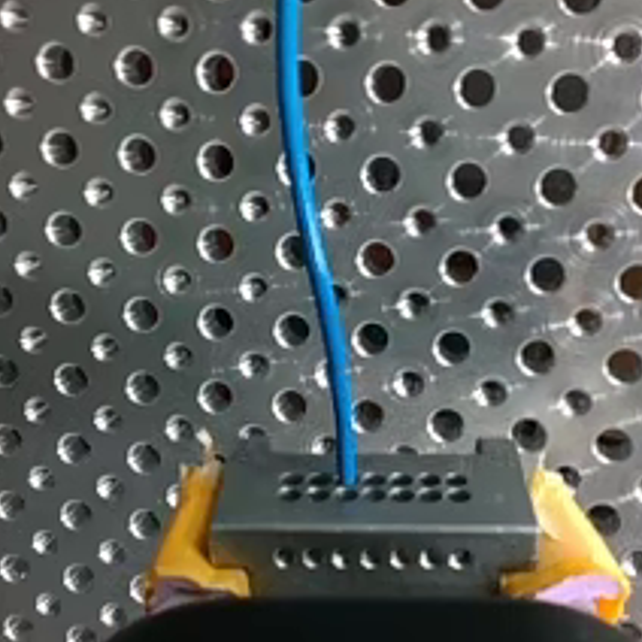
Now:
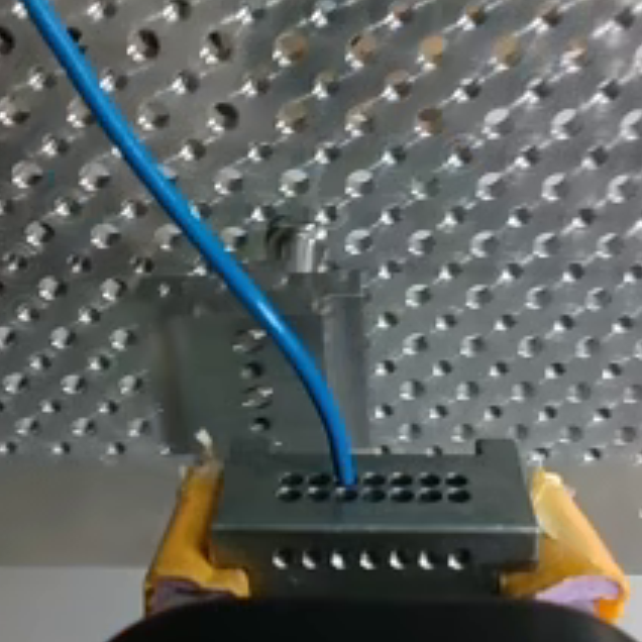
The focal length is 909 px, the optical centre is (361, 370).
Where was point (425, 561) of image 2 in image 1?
moved
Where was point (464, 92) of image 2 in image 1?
out of view
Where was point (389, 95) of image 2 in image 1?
out of view
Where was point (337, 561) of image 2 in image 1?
moved
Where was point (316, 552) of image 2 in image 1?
moved
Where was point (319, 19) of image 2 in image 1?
out of view
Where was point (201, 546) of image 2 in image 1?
on the gripper
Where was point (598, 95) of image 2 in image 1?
out of view
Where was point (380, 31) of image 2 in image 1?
out of view
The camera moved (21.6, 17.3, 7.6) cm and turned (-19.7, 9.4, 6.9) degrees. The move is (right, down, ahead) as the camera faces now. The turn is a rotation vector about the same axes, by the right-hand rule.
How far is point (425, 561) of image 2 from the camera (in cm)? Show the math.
Same point in image 1: it moved, so can't triangulate
Depth by eye: about 11.5 cm
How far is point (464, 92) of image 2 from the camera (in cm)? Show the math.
Same point in image 1: out of view, so can't triangulate
Depth by eye: about 26.6 cm
